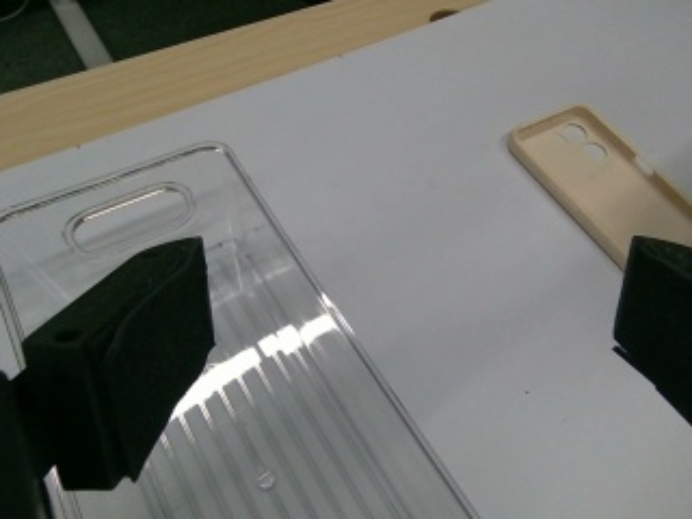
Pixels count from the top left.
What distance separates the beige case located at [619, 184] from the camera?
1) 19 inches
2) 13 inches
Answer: 2
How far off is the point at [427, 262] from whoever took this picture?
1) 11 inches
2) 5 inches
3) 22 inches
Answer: 1
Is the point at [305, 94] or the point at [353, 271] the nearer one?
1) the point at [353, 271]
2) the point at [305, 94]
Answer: 1
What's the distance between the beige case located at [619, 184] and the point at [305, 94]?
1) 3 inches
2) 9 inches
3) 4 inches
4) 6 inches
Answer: 2
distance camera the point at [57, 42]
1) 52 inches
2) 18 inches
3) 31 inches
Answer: 1
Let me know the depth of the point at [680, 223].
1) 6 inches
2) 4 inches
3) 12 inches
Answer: 3
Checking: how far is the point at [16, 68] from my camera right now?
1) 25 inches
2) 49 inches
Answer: 2
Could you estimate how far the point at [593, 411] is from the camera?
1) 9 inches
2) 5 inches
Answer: 1
